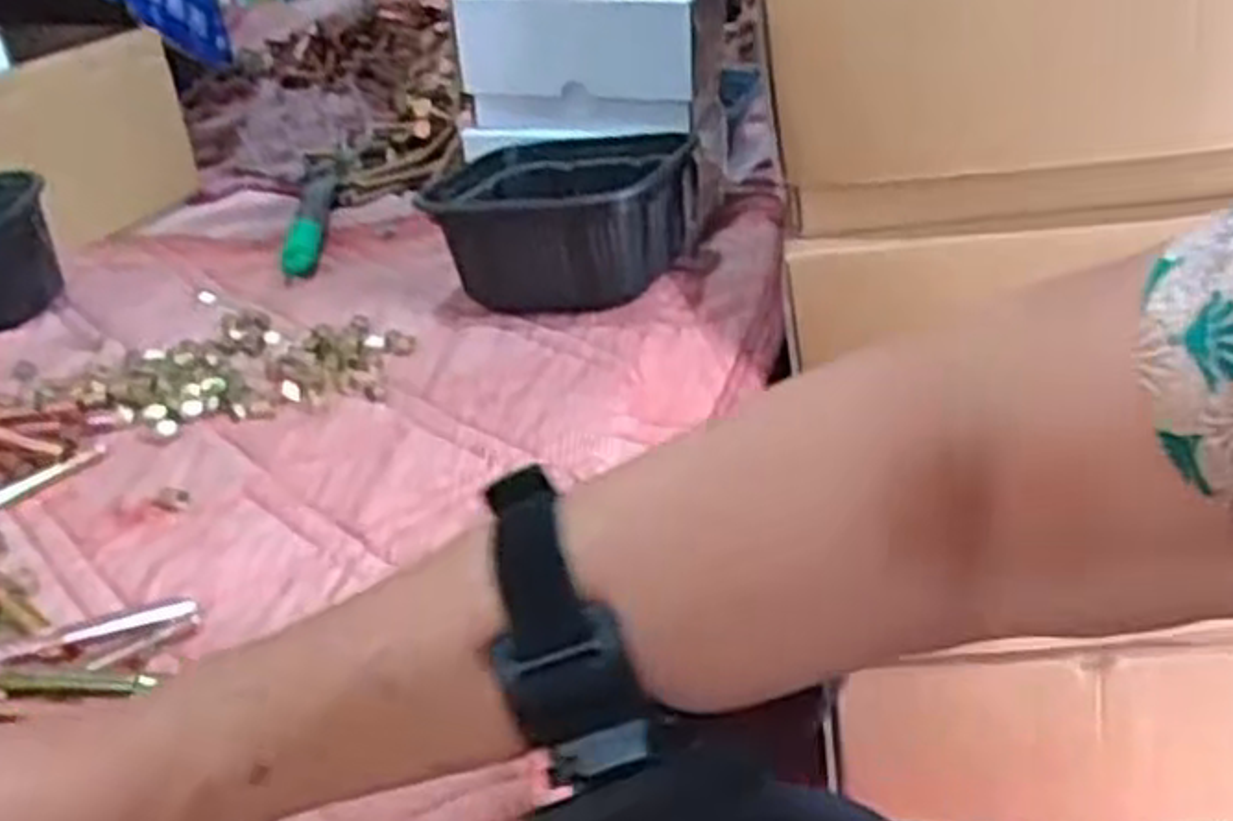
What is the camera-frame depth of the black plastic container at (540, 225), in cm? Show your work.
Edge pixels: (419, 204), (695, 186)
True span parallel to the image plane ≈ 19.1 cm
Span in the image = √((695 - 419)² + (204 - 186)²) = 277 px
Focal length ≈ 1280 px
Depth = focal length · true span / span in the image = 1280 · 19.1 / 277 = 88.3 cm
